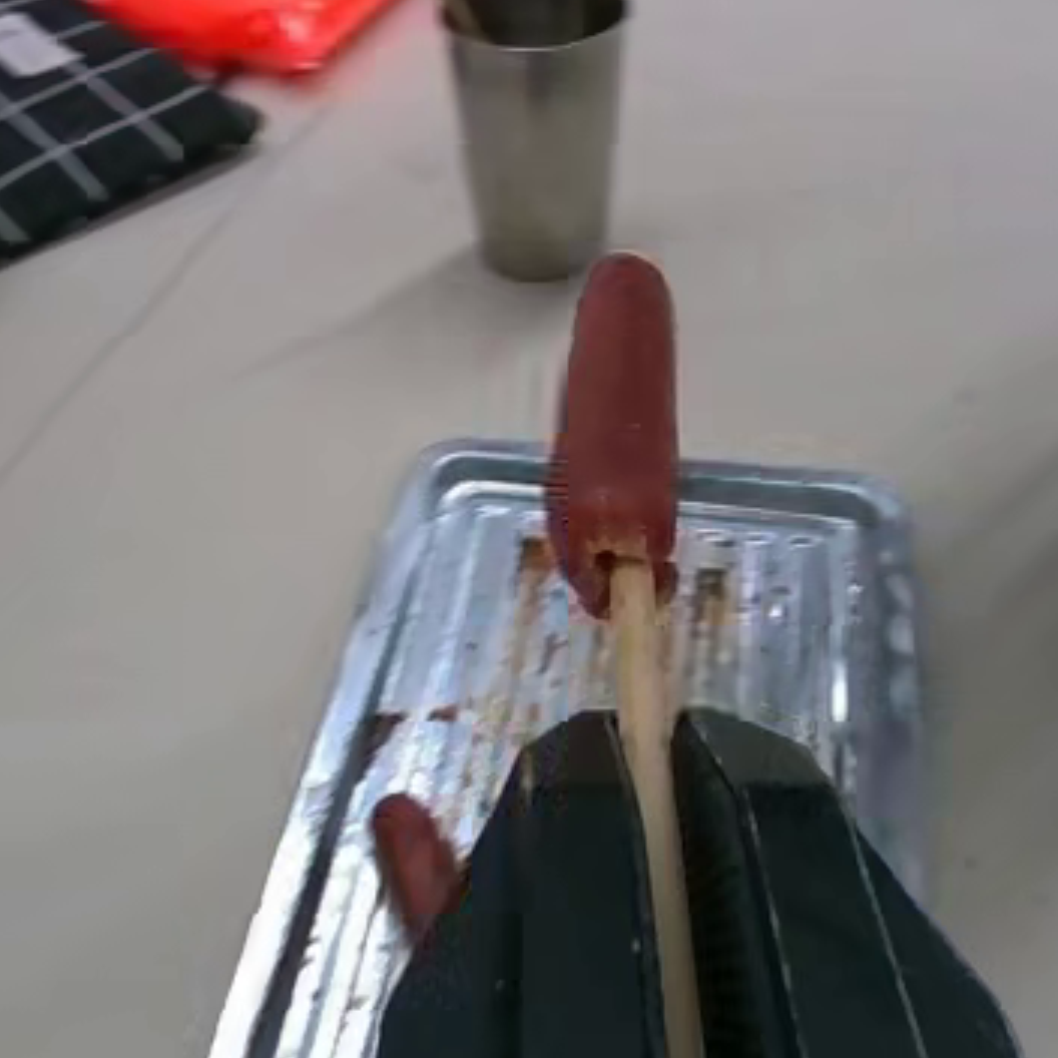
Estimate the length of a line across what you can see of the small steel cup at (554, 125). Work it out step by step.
Real span ≈ 5.1 cm
Edges: (458, 118), (617, 131)
Span in the image = sqrt((617 - 458)^2 + (131 - 118)^2) = 160 px
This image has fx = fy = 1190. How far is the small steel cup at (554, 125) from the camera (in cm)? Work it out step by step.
Depth = focal length * real span / span in the image = 1190 * 5.1 / 160 = 37.9 cm
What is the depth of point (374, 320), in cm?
40.3
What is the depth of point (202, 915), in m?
0.257
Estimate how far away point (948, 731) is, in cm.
28.2
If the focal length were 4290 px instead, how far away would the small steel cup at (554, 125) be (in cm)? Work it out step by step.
Depth = focal length * real span / span in the image = 4290 * 5.1 / 160 = 136.7 cm
